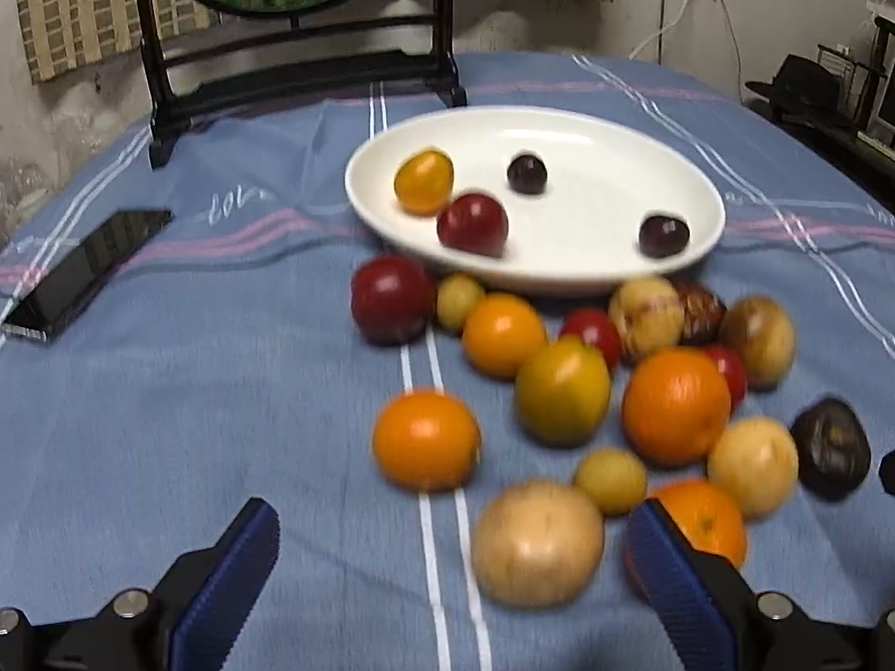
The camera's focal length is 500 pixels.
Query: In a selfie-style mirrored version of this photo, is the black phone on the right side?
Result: yes
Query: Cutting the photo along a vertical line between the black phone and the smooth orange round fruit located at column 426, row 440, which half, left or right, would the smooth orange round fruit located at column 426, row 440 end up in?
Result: right
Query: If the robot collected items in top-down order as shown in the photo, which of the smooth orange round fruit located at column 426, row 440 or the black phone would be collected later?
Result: the smooth orange round fruit
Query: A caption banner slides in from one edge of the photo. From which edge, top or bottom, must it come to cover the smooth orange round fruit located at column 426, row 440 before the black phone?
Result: bottom
